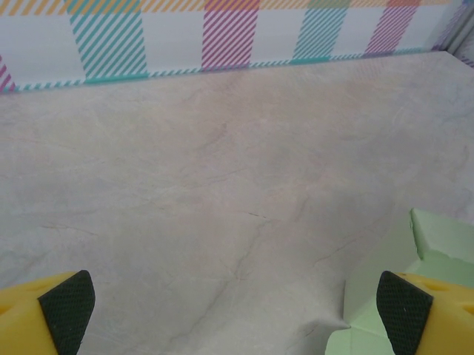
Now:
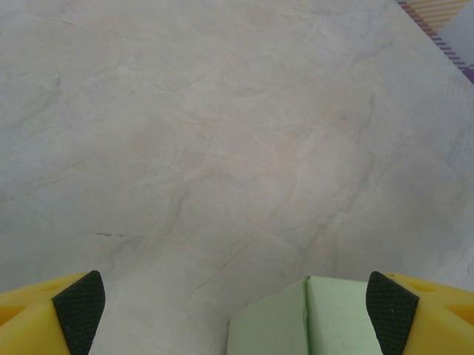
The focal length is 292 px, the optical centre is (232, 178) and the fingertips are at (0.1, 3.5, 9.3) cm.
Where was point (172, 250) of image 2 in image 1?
[299, 232]
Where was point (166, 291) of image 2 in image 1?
[295, 257]
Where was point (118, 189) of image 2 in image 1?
[262, 189]
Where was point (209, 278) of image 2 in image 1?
[327, 256]
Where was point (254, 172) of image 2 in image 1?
[359, 191]
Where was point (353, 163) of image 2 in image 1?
[450, 195]
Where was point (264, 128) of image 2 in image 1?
[365, 162]
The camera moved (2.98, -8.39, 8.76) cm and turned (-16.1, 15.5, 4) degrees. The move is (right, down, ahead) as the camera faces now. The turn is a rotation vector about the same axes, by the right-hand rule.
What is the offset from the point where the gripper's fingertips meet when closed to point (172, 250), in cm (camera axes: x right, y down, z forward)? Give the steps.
In image 1: (299, 232)
Lens distortion: small
With the camera's turn undone = (299, 232) rotated by (16.1, -15.5, -4) degrees = (219, 147)
Disparity in y = 147 − 250 = -103 px
Pixels from centre = 147 − 178 = -31 px
Depth = (focal length × move down − pixels from centre × move ahead) / disparity = (292 × (-8.39) − (-31) × 8.76) / (-103) = (-2449.88 − (-271.56)) / (-103) = -2178.32 / (-103) = 21.1 cm
Right of the camera = (x − centre x) × depth / focal length = (172 − 232) × 21.1 / 292 = -4.3 cm
Down from the camera = (y − centre y) × depth / focal length = (250 − 178) × 21.1 / 292 = 5.2 cm
From the fingertips = (right, down, depth) − fingertips = (-4.3, 5.2, 21.1) − (0.1, 3.5, 9.3) = (-4.4, 1.7, 11.8) cm
Between the fingers? no
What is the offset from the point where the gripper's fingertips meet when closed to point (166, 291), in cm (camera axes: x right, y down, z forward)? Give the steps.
In image 1: (295, 257)
Lens distortion: small
With the camera's turn undone = (295, 257) rotated by (16.1, -15.5, -4) degrees = (216, 170)
Disparity in y = 170 − 291 = -121 px
Pixels from centre = 170 − 178 = -8 px
Depth = (focal length × move down − pixels from centre × move ahead) / disparity = (292 × (-8.39) − (-8) × 8.76) / (-121) = (-2449.88 − (-70.08)) / (-121) = -2379.8 / (-121) = 19.7 cm
Right of the camera = (x − centre x) × depth / focal length = (166 − 232) × 19.7 / 292 = -4.5 cm
Down from the camera = (y − centre y) × depth / focal length = (291 − 178) × 19.7 / 292 = 7.6 cm
From the fingertips = (right, down, depth) − fingertips = (-4.5, 7.6, 19.7) − (0.1, 3.5, 9.3) = (-4.6, 4.1, 10.4) cm
Between the fingers? no
